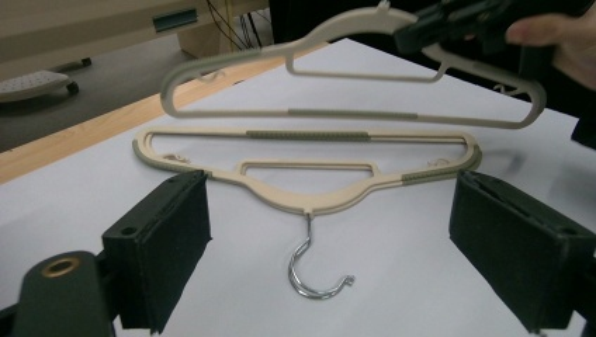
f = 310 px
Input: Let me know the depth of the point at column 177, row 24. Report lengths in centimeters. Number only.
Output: 142
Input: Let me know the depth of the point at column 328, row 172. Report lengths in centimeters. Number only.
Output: 34
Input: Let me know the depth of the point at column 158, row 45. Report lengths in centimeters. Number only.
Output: 208
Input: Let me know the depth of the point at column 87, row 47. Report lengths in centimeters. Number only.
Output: 121
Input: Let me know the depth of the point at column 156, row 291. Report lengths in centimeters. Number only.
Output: 7
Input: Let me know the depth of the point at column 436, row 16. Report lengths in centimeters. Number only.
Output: 25
